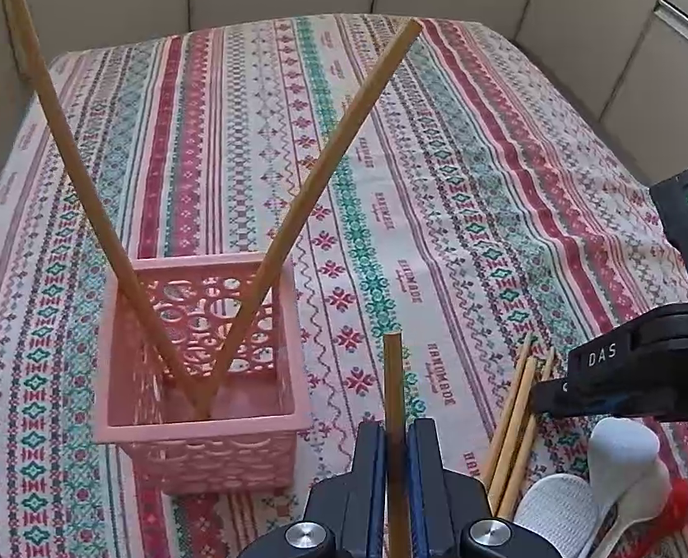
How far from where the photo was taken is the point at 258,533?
0.23 meters

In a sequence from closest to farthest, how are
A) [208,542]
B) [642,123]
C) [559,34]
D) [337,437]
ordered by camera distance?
[208,542]
[337,437]
[642,123]
[559,34]

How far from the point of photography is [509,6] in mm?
1095

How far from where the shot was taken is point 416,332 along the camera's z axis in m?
0.31

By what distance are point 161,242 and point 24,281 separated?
0.353 feet

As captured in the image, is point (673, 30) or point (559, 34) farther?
point (559, 34)

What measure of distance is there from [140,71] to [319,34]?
0.21 metres

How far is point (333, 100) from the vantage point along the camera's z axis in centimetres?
47.3

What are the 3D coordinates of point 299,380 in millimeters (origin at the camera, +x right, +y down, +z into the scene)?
(-16, 35, 176)

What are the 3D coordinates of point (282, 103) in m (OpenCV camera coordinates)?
(-0.061, -0.167, 0.462)

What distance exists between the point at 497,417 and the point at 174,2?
1013 mm

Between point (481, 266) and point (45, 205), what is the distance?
34.3cm

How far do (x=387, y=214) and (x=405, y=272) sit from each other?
0.201 ft

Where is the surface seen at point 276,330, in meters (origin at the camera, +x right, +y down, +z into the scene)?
(-0.030, 0.023, 0.222)

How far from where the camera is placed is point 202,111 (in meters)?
0.44

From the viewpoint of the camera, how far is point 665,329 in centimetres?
16.2

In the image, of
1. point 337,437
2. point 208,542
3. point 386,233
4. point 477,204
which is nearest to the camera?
point 208,542

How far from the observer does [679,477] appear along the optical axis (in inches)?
10.38

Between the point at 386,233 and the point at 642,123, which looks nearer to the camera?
the point at 386,233

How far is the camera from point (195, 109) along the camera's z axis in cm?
44.4

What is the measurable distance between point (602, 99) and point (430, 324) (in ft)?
2.94

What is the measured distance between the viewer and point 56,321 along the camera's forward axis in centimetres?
29.1

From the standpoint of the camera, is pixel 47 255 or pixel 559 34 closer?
pixel 47 255
